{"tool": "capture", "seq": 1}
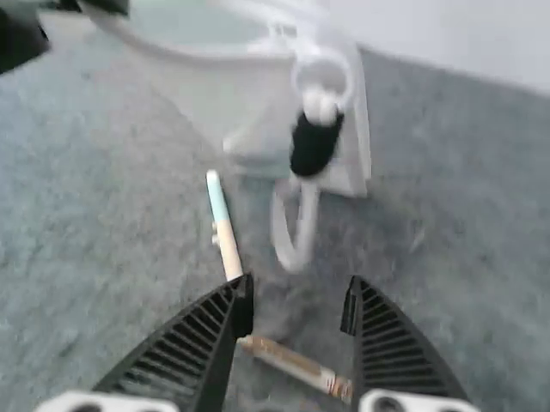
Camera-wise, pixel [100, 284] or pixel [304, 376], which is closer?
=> Closer: pixel [304, 376]
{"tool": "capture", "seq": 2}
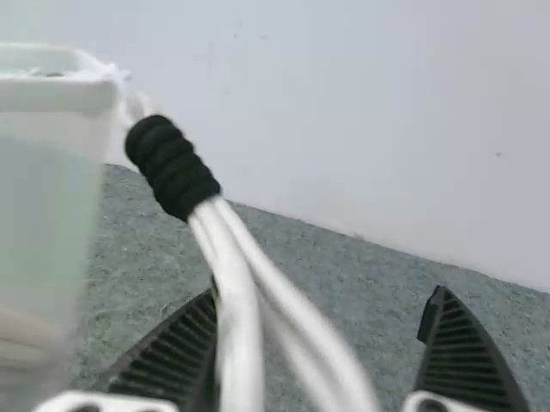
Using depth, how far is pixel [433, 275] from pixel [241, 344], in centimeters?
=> I'd say 34.0 centimeters.
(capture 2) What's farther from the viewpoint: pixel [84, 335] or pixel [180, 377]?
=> Pixel [84, 335], it's more distant.
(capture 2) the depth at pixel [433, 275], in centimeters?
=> Depth: 39.5 centimeters.
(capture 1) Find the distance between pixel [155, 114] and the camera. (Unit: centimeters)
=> It's about 39.6 centimeters away.
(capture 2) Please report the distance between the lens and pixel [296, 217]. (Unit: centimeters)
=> Maybe 45.6 centimeters.
